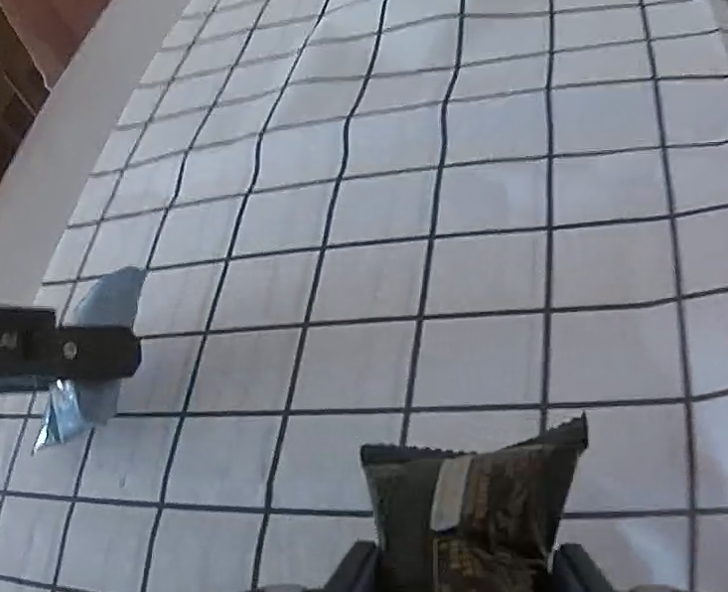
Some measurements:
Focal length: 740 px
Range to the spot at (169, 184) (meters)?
It's about 0.388 m away.
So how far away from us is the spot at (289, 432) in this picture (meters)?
Depth: 0.271 m.
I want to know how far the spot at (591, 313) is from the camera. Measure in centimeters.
Close to 25.5 cm.
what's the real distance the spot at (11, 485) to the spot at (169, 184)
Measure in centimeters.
Looks like 17.4 cm.
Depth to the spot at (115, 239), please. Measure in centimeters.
I'd say 37.8 cm.
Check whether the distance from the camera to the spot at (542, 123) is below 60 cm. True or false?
True
